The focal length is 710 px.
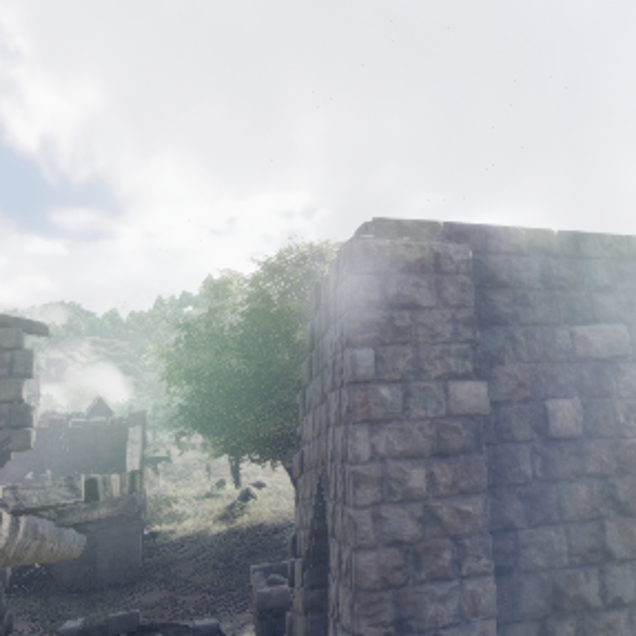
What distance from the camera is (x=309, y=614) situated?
11.0 meters

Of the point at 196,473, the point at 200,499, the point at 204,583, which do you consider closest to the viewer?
the point at 204,583

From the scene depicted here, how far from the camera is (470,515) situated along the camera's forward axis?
267 inches

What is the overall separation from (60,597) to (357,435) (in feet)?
71.8

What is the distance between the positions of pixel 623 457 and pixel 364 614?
10.6 feet

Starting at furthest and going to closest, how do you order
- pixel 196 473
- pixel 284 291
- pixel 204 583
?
pixel 196 473 > pixel 204 583 > pixel 284 291

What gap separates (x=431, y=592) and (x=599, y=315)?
3.57 m

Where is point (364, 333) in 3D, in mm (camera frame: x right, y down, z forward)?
(510, 138, 6962)

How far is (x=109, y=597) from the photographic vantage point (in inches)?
968

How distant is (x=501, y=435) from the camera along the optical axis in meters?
7.33

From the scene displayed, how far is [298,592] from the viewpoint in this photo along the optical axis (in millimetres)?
12200

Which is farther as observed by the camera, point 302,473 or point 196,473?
point 196,473

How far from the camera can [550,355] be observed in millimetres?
7654

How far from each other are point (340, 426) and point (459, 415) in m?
1.21

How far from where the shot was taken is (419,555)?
21.8ft

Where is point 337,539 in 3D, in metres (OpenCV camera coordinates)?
(0.28, 2.12, 7.25)

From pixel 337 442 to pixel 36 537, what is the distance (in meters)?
3.37

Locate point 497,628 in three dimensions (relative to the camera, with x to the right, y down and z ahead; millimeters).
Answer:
(1704, 2822, 6641)

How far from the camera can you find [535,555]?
710cm

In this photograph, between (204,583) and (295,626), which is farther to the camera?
(204,583)

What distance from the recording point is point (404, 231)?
300 inches

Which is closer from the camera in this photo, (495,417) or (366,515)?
(366,515)

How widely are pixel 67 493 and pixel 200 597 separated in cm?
2117
